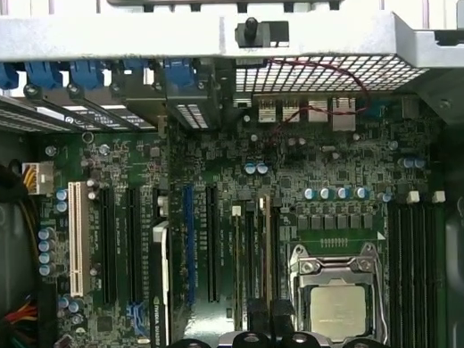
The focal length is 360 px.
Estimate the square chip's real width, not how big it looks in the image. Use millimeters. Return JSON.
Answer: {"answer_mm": 44}
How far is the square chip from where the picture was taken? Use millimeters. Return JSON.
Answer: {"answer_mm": 273}
